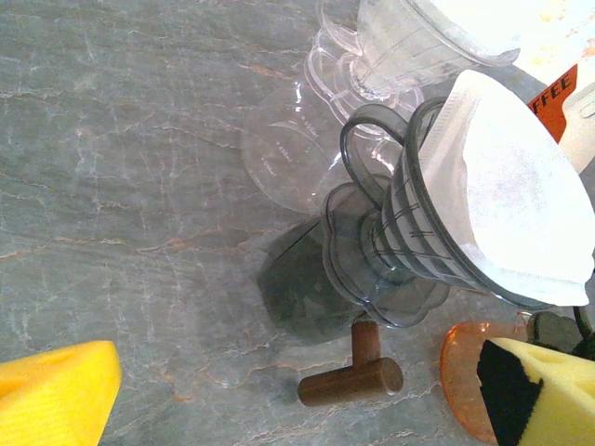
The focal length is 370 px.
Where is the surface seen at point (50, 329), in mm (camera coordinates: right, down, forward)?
(-140, 61, 209)

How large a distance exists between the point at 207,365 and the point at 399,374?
0.123 m

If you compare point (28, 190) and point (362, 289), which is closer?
point (362, 289)

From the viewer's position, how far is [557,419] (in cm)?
6.7

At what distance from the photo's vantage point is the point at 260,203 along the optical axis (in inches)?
12.21

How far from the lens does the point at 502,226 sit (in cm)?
13.4

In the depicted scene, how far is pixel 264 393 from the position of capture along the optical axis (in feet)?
0.824

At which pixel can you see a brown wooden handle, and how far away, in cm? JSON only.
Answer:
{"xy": [358, 376], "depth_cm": 20.1}

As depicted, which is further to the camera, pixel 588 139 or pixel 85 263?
pixel 588 139

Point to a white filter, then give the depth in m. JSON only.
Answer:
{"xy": [507, 204], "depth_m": 0.139}

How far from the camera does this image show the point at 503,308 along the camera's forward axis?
1.341 feet

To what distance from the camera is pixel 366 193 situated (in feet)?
0.632

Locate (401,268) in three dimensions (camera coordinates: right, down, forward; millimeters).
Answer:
(58, 24, 197)

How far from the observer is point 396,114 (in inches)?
6.51

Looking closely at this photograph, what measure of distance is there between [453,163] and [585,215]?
75mm

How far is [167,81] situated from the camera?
0.314 meters

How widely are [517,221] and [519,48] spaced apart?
0.341 feet

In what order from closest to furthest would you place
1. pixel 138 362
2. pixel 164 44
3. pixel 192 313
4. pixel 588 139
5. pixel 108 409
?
pixel 108 409, pixel 138 362, pixel 192 313, pixel 164 44, pixel 588 139

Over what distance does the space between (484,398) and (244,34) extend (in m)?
0.392
